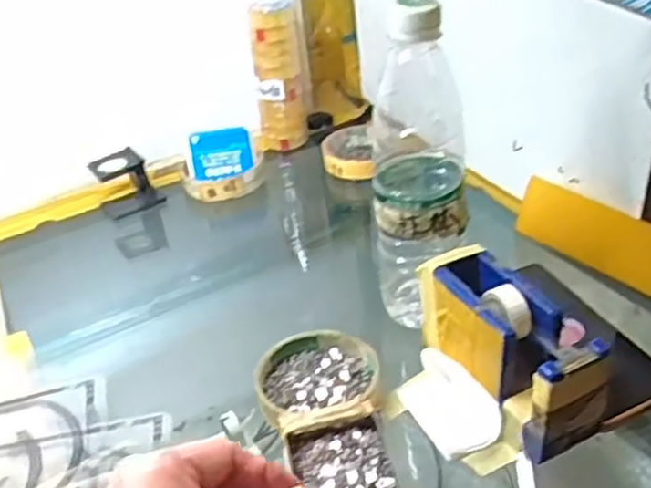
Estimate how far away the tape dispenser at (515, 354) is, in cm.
45.4
